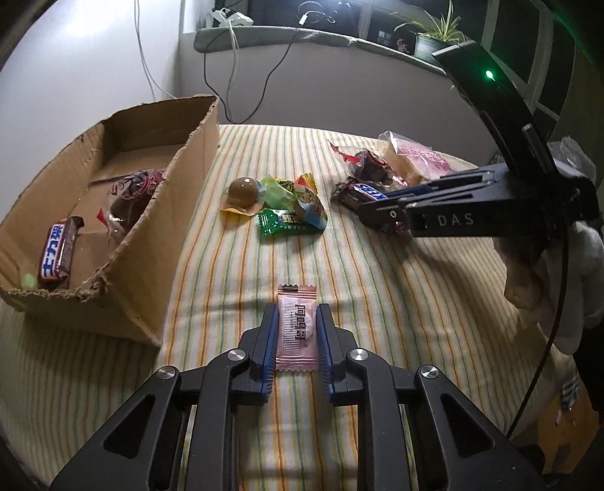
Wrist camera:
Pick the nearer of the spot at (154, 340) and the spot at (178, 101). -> The spot at (154, 340).
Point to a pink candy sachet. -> (296, 328)
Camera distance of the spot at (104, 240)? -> Approx. 0.137 m.
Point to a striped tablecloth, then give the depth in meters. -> (396, 302), 0.140 m
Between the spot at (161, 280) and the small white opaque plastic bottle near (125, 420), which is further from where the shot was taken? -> Can't see any small white opaque plastic bottle.
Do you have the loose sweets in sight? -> Yes.
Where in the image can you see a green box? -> Not visible.
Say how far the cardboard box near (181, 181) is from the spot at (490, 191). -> Approx. 0.168 m.
